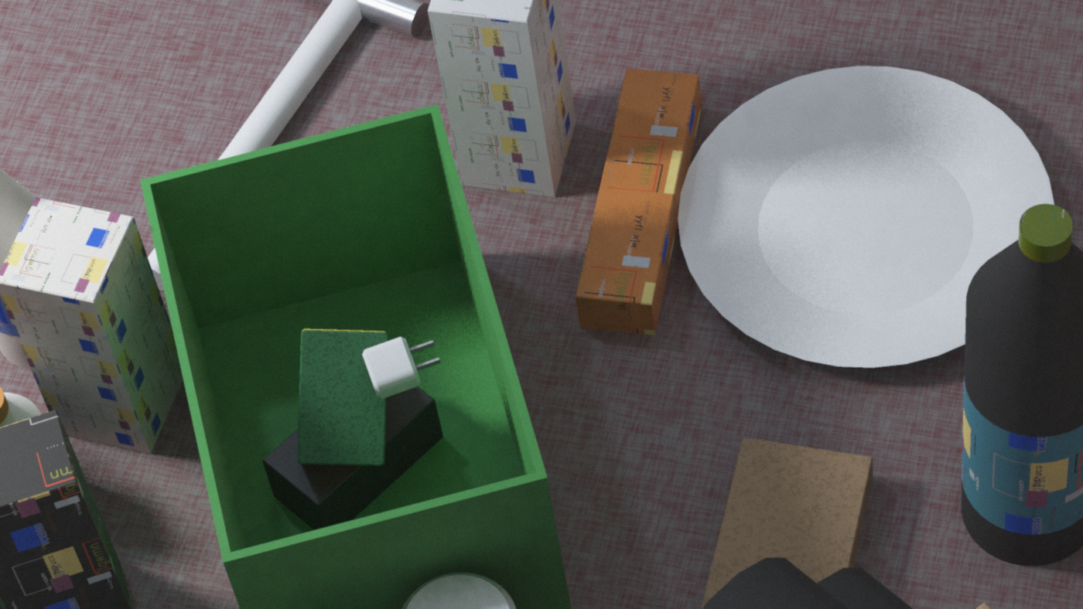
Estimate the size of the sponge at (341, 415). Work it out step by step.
Physical span ≈ 8.6 cm
Edge pixels: (340, 465), (344, 330)
Span in the image = √((344 − 340)² + (465 − 330)²) = 135 px
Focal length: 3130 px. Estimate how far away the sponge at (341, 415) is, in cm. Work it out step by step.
Depth = focal length × physical span ÷ span in the image = 3130 × 8.6 ÷ 135 = 199.4 cm
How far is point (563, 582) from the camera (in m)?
1.978
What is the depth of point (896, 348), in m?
2.086
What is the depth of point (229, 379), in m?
2.142
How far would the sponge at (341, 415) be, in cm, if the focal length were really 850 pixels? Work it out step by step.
Depth = focal length × physical span ÷ span in the image = 850 × 8.6 ÷ 135 = 54.1 cm
